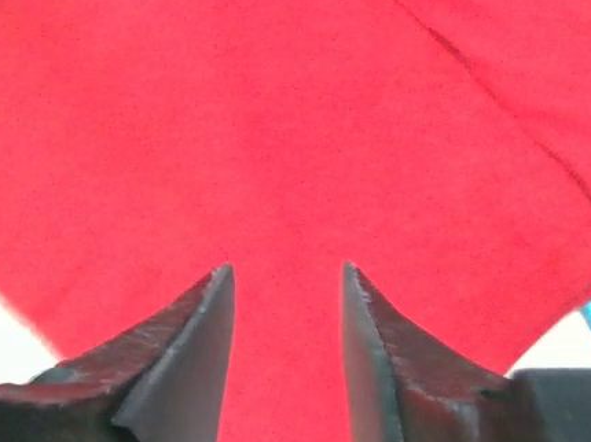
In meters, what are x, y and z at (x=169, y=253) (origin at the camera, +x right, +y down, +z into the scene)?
(-0.073, 0.019, 0.318)

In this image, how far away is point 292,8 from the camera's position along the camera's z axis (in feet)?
0.954

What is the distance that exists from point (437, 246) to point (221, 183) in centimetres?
12.7

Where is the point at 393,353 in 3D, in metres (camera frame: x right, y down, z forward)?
(0.016, 0.021, 0.087)

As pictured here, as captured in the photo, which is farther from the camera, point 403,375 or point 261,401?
point 261,401

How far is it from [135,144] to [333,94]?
116 millimetres

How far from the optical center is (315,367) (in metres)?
0.321

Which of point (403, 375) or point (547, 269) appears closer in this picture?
point (403, 375)

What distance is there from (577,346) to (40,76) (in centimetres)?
34.6

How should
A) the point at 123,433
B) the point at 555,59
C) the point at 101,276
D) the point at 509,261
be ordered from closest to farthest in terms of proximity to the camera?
1. the point at 123,433
2. the point at 555,59
3. the point at 509,261
4. the point at 101,276

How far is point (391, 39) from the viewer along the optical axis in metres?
0.289

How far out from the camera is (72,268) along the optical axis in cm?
32.3

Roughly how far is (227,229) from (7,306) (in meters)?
0.145

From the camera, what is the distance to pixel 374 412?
0.079 metres

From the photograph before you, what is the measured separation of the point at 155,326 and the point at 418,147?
0.225m

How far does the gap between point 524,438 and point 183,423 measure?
0.230 ft

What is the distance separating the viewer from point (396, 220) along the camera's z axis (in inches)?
11.97

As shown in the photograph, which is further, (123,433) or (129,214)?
(129,214)

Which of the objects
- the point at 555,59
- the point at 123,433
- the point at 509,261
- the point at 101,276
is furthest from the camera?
the point at 101,276

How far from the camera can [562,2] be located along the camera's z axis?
27.9 centimetres

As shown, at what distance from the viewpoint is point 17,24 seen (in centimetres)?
30.3

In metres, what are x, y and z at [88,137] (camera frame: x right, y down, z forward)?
(-0.118, -0.048, 0.310)

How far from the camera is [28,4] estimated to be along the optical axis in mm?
301
